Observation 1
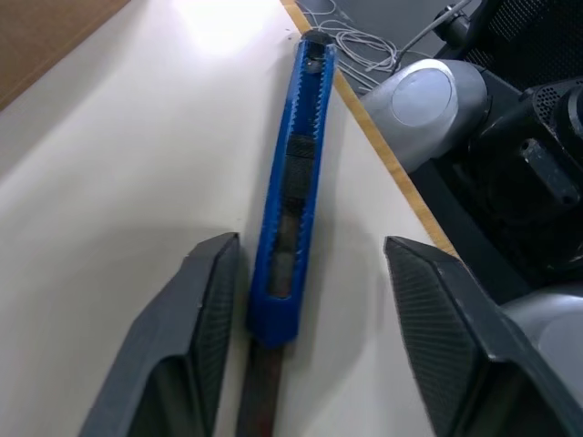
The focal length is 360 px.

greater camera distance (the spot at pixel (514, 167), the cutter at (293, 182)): the spot at pixel (514, 167)
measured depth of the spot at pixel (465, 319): 64 mm
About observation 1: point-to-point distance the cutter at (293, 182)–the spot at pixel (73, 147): 68 mm
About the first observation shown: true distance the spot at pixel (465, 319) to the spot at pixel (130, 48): 134 mm
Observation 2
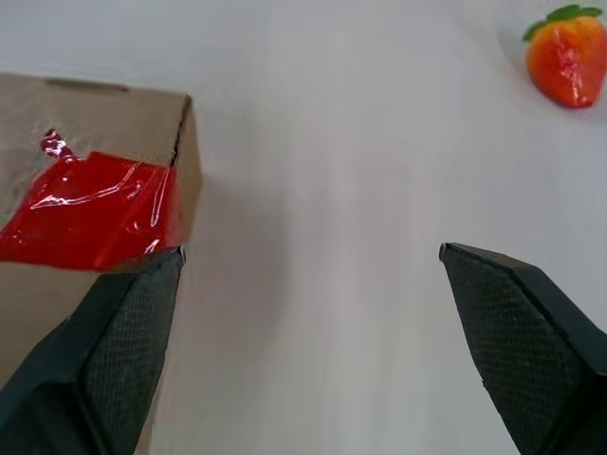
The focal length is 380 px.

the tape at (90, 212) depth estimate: 123 mm
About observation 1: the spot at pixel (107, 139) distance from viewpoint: 110 mm
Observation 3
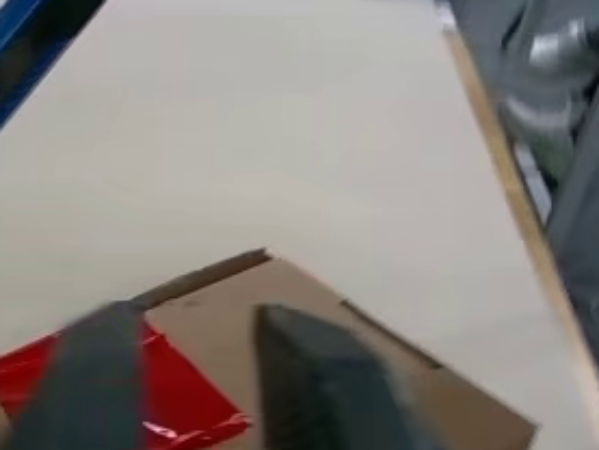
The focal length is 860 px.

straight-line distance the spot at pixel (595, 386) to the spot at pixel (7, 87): 256 mm
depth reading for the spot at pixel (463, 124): 513 mm
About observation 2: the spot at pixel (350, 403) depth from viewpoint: 165 mm
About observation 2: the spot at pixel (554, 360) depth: 61 mm
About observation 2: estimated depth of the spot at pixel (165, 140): 147 mm
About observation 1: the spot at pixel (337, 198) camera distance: 113 mm
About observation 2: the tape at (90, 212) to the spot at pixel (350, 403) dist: 131 mm
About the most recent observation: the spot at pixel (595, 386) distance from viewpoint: 323 mm
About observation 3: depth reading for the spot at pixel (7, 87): 133 mm
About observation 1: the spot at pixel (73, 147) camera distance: 107 mm
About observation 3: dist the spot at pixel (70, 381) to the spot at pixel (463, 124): 458 mm
